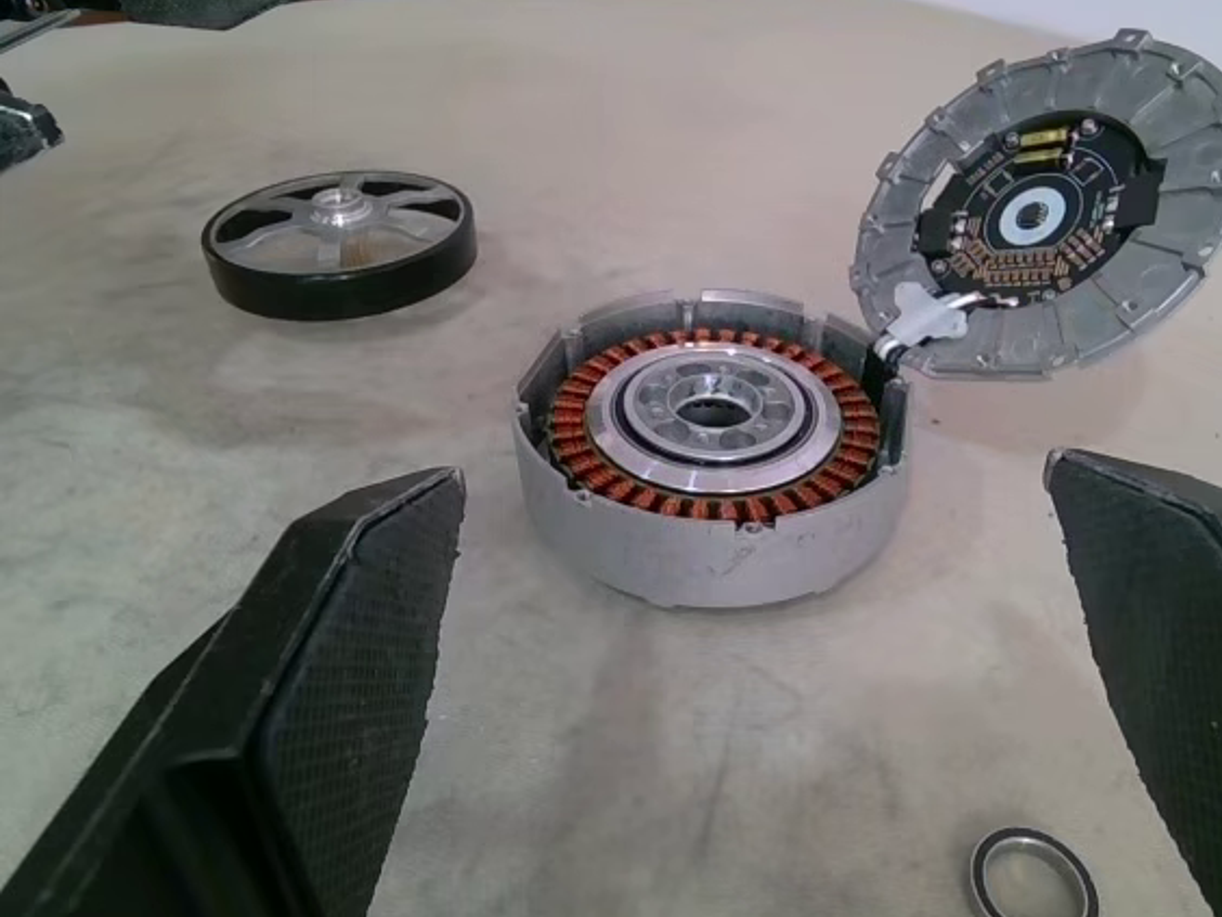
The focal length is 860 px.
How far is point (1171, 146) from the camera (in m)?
0.158
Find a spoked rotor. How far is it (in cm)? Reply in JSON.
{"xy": [339, 246], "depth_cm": 28.1}
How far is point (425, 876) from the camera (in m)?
0.127
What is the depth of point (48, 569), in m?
0.179
